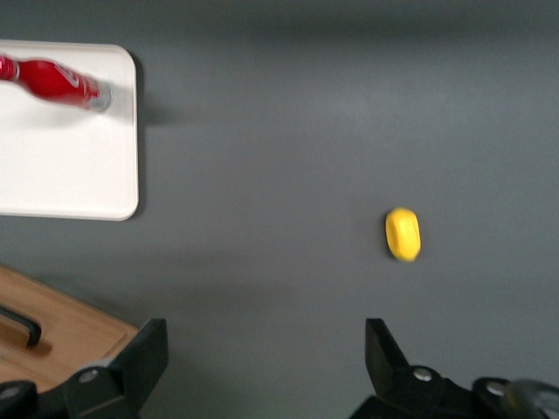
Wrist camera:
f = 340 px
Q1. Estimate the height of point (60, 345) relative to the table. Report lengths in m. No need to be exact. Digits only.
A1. 0.13

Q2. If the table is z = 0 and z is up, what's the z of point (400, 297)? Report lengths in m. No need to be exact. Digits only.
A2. 0.00

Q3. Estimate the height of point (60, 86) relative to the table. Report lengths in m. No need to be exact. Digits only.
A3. 0.11

